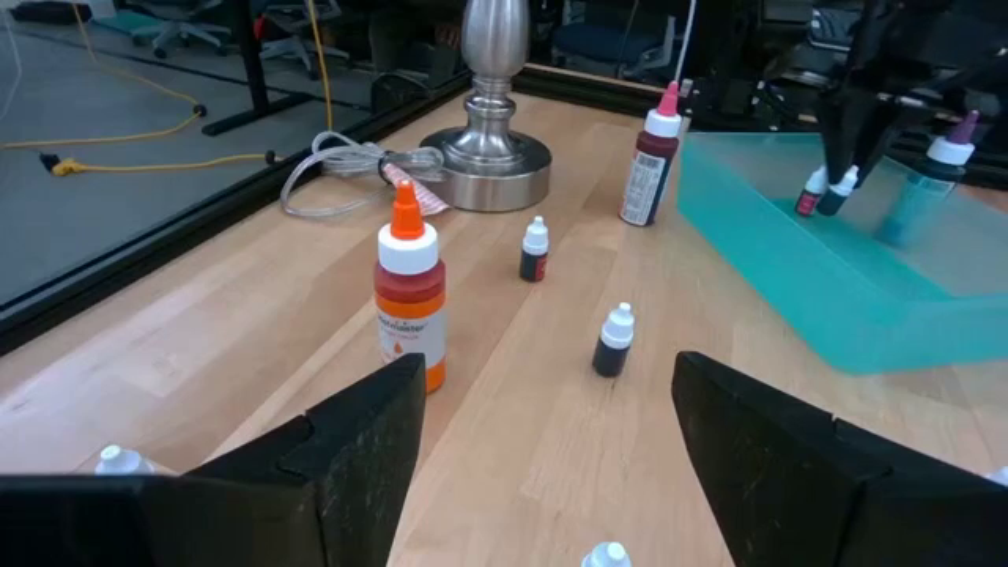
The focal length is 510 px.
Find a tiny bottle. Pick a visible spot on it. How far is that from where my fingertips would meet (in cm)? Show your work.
Where the fingertips would meet: pixel (555, 378), depth ≈ 11.0 cm
Tiny bottle: pixel (537, 233), depth ≈ 35.8 cm
Ahead = object depth - fingertip depth = 35.8 - 11.0 = 24.8 cm
Right of the fingertips ≈ 1.0 cm
Down from the fingertips ≈ -5.8 cm
Total distance = √(ahead² + right² + down²) = √(24.8² + 1.0² + (-5.8)²) = 25.5 cm
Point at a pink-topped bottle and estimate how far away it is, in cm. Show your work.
Pixel: (659, 136)
Opposite edges: (634, 224), (674, 82)
Size in pixels = √((674 - 634)² + (224 - 82)²) = 148 px
Actual size ≈ 12.0 cm
Depth = focal length × actual size / size in pixels = 510 × 12.0 / 148 = 41.4 cm
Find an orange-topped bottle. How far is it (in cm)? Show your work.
Pixel: (407, 268)
Opposite edges: (375, 286), (444, 286)
Size in pixels = 444 - 375 = 69 px
Actual size ≈ 3.3 cm
Depth = focal length × actual size / size in pixels = 510 × 3.3 / 69 = 24.4 cm
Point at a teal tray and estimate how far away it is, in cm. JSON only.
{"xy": [890, 307], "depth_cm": 28.9}
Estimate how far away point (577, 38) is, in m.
2.605
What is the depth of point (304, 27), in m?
3.519
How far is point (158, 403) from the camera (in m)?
0.264
